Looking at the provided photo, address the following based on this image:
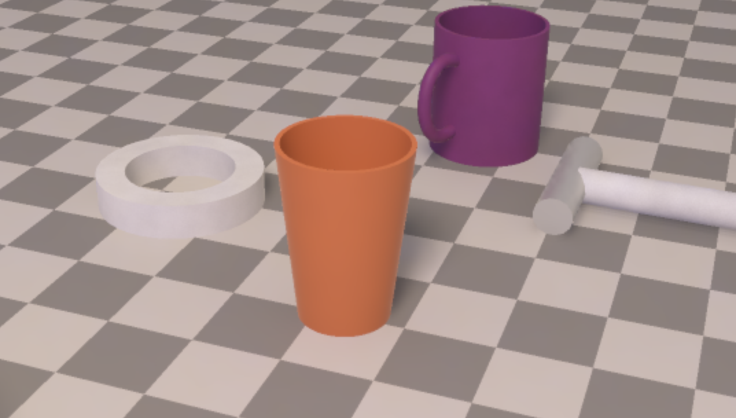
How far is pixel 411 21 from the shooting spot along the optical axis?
114.3 cm

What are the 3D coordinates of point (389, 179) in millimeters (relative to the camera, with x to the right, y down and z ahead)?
(11, -15, 576)

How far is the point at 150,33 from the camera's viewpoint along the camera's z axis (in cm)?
109.4

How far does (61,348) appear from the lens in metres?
0.609

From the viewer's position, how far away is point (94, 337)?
61.9 centimetres

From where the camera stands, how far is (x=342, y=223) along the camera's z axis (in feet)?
1.909

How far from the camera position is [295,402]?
1.872 ft

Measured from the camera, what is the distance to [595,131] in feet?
2.932

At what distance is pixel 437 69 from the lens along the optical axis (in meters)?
0.785

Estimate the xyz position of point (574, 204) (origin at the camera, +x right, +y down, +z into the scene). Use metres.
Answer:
(0.136, -0.003, 0.734)

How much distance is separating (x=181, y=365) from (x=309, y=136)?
0.477ft
